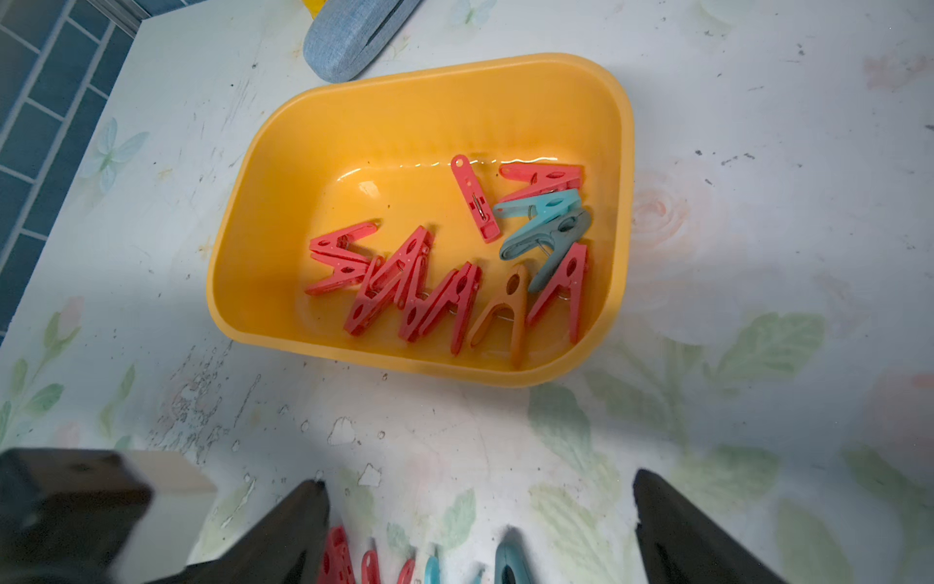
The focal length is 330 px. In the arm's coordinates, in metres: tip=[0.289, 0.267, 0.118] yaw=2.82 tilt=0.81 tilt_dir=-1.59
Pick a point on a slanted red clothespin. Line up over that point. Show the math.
Slanted red clothespin: pixel (569, 276)
Going straight down, the gripper lands at: (526, 451)
Gap right in the picture ≈ 0.031 m
Gap up in the picture ≈ 0.093 m
Picture right, in the arm's axes = (cos(yaw), sin(yaw)) = (cos(2.82), sin(2.82)) = (-0.949, 0.316)
Picture up, in the arm's axes = (-sin(yaw), cos(yaw)) = (-0.316, -0.949)
Move = gap right × picture right + gap up × picture up = 0.031 × (-0.949, 0.316) + 0.093 × (-0.316, -0.949) = (-0.059, -0.078) m
New position = tip + move = (0.289, 0.267) + (-0.059, -0.078) = (0.230, 0.189) m
Length of the move = √((-0.059)² + (-0.078)²) = 0.098 m
Lined up to begin with (within 0.02 m)? 0.098 ≥ 0.02, so no
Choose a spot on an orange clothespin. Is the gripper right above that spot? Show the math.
Orange clothespin: pixel (511, 299)
Going straight down, the gripper lands at: (526, 451)
Gap right in the picture ≈ -0.004 m
Gap up in the picture ≈ 0.082 m
Picture right, in the arm's axes = (cos(yaw), sin(yaw)) = (cos(2.82), sin(2.82)) = (-0.949, 0.316)
Picture up, in the arm's axes = (-sin(yaw), cos(yaw)) = (-0.316, -0.949)
Move = gap right × picture right + gap up × picture up = -0.004 × (-0.949, 0.316) + 0.082 × (-0.316, -0.949) = (-0.022, -0.079) m
New position = tip + move = (0.289, 0.267) + (-0.022, -0.079) = (0.267, 0.188) m
Length of the move = √((-0.022)² + (-0.079)²) = 0.082 m
Lined up (within 0.02 m)? 0.082 ≥ 0.02, so no
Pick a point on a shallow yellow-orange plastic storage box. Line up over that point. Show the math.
Shallow yellow-orange plastic storage box: pixel (351, 153)
Going straight down, the gripper lands at: (526, 451)
Gap right in the picture ≈ -0.128 m
Gap up in the picture ≈ 0.204 m
Picture right, in the arm's axes = (cos(yaw), sin(yaw)) = (cos(2.82), sin(2.82)) = (-0.949, 0.316)
Picture up, in the arm's axes = (-sin(yaw), cos(yaw)) = (-0.316, -0.949)
Move = gap right × picture right + gap up × picture up = -0.128 × (-0.949, 0.316) + 0.204 × (-0.316, -0.949) = (0.057, -0.234) m
New position = tip + move = (0.289, 0.267) + (0.057, -0.234) = (0.346, 0.033) m
Length of the move = √(0.057² + (-0.234)²) = 0.241 m
Lined up to begin with (within 0.02 m)? 0.241 ≥ 0.02, so no
